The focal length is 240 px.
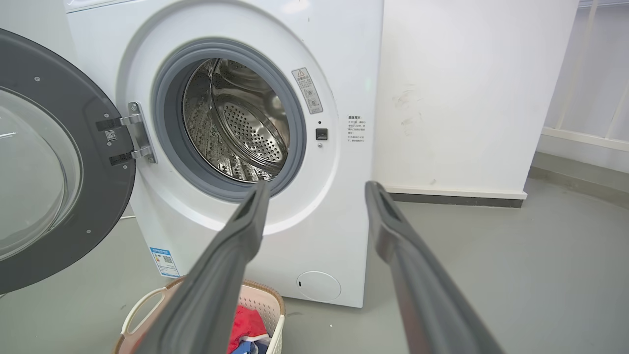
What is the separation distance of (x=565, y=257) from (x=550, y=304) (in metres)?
0.248

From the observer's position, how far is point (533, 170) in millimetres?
1233

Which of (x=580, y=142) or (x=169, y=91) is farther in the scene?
(x=580, y=142)

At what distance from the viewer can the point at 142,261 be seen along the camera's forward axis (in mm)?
842

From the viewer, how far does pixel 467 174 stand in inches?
39.42

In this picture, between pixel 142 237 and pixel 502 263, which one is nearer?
pixel 502 263

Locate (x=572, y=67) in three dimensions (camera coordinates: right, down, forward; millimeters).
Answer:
(1243, -505, 1083)

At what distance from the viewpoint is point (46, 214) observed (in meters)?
0.433

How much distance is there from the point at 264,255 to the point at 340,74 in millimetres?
446

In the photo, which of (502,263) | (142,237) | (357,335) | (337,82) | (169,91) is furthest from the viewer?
(142,237)

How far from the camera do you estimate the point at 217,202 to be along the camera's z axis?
58.5cm

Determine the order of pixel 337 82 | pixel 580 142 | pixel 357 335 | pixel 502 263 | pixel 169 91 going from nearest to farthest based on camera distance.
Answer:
pixel 337 82 < pixel 169 91 < pixel 357 335 < pixel 502 263 < pixel 580 142

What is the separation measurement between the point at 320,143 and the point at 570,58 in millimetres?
1428

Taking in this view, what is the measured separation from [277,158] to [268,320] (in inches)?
21.43

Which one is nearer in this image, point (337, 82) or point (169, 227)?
point (337, 82)

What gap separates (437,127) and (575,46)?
2.773 feet

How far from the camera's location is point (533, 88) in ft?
2.704

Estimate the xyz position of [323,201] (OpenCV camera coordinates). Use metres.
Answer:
(0.023, 0.057, 0.497)

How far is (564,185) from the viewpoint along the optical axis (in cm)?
113.7

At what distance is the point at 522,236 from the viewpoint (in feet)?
2.816

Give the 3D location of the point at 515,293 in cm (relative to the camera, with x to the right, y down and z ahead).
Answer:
(57.0, 33.6, 65.3)

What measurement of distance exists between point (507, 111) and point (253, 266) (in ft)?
3.355

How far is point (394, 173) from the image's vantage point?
106.6cm
